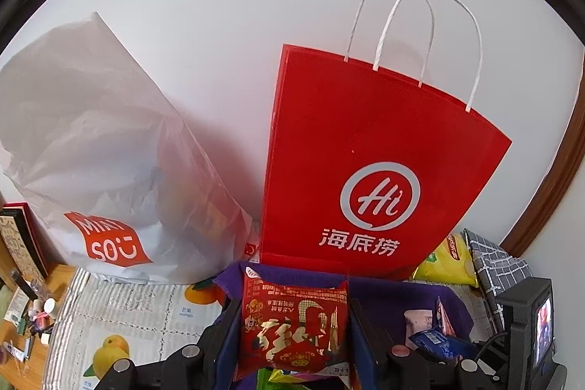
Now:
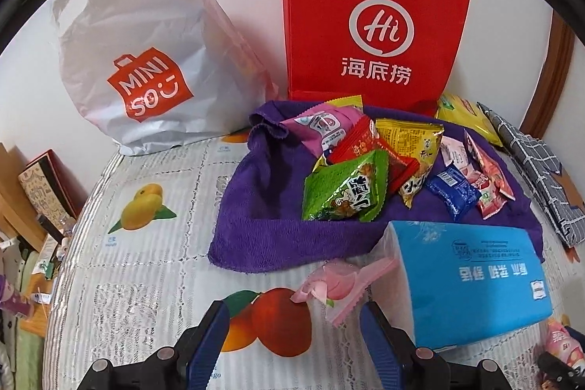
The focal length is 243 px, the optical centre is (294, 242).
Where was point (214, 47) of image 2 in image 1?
[172, 220]
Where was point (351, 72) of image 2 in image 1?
[331, 243]
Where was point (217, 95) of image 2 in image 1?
[178, 263]
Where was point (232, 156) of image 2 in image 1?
[194, 325]
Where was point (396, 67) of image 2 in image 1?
[383, 240]
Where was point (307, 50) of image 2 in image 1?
[284, 218]
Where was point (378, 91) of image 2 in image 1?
[356, 261]
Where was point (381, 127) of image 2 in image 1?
hidden
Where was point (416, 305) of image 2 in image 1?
out of view
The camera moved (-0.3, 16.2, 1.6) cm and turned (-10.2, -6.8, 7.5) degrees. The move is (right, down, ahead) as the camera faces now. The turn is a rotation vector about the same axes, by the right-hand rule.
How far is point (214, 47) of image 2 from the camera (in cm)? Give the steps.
Same point in image 1: (172, 220)
Lens distortion: too large to triangulate
Depth ≈ 18.1 cm
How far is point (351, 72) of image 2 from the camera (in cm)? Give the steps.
Same point in image 1: (331, 243)
Lens distortion: too large to triangulate
Depth ≈ 24.5 cm
